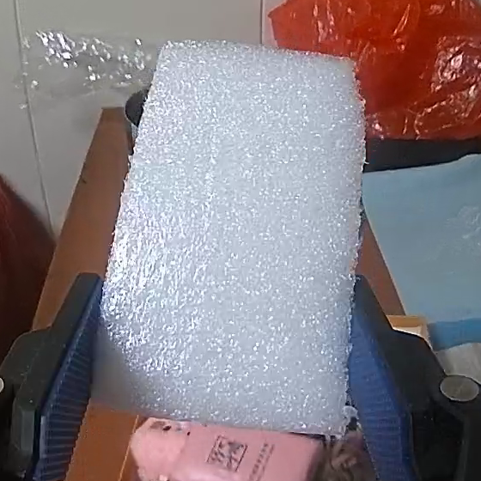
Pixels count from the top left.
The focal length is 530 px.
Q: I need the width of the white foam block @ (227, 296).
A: 2.1 in.
